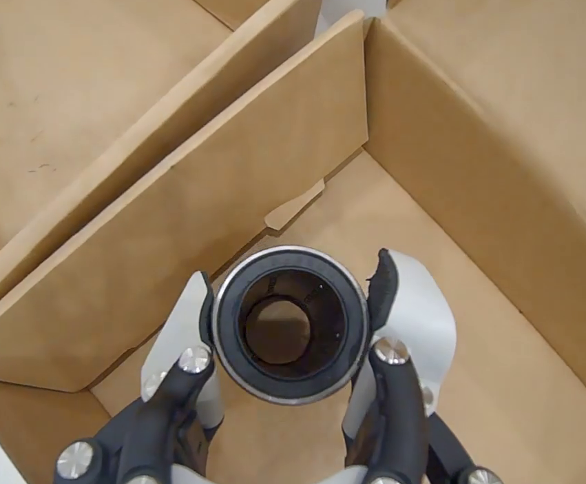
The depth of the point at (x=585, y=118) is 10.9 centimetres.
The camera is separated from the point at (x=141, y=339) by 16.3 centimetres.
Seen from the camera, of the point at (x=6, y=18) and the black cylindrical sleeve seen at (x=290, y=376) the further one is the point at (x=6, y=18).
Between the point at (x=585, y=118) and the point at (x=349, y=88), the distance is 8.6 centimetres.
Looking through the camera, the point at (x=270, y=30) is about 13.4 centimetres away.
